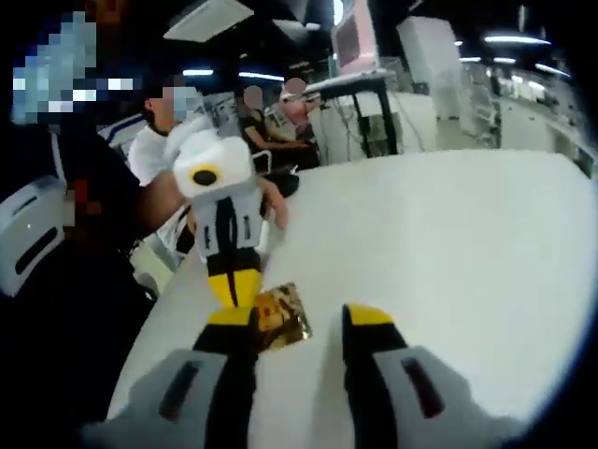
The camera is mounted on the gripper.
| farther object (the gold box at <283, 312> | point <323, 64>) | Point <323, 64>. |
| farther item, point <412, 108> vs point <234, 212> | Point <412, 108>. |
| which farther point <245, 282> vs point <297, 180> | Point <297, 180>. |
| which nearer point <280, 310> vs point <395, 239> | Point <280, 310>. |
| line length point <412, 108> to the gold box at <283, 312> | 187.5cm. |
